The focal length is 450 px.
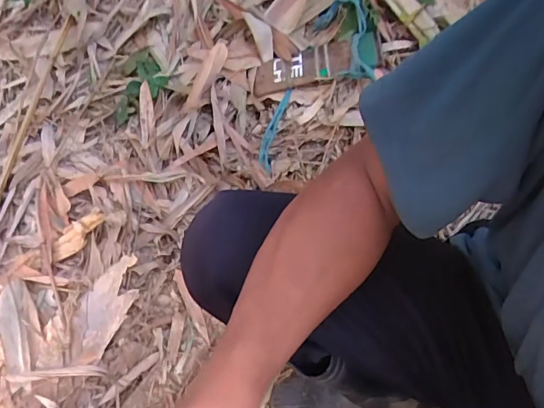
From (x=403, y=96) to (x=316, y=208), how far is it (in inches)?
4.14

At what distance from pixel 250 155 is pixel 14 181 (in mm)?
477

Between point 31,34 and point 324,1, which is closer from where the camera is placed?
point 324,1

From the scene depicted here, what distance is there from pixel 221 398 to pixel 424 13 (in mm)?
833

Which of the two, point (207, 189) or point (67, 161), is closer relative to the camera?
point (207, 189)

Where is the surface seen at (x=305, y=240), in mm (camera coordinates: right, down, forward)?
(25, 27, 339)

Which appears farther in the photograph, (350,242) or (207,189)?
(207,189)

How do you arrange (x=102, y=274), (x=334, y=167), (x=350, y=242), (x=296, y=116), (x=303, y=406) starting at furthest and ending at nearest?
(x=296, y=116) → (x=102, y=274) → (x=303, y=406) → (x=334, y=167) → (x=350, y=242)

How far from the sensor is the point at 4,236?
851 mm

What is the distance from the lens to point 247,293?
330 mm

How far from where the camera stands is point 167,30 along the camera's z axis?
1.03m

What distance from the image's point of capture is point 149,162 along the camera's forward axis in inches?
33.72

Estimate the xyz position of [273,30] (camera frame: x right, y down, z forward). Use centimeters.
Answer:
(0.3, -36.5, 95.7)

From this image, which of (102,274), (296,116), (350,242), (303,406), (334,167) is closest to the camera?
(350,242)

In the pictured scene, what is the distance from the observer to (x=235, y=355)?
0.30 metres

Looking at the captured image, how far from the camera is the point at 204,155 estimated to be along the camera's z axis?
0.85m

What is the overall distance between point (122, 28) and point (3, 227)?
21.50 inches

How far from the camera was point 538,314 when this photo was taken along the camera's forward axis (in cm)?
29.0

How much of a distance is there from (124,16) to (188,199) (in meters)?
0.56

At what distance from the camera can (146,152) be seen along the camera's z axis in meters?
0.85

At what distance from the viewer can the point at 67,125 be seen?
947mm

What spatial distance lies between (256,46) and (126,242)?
473 millimetres

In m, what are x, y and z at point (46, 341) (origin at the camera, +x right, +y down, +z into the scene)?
(-0.356, 0.217, 0.709)
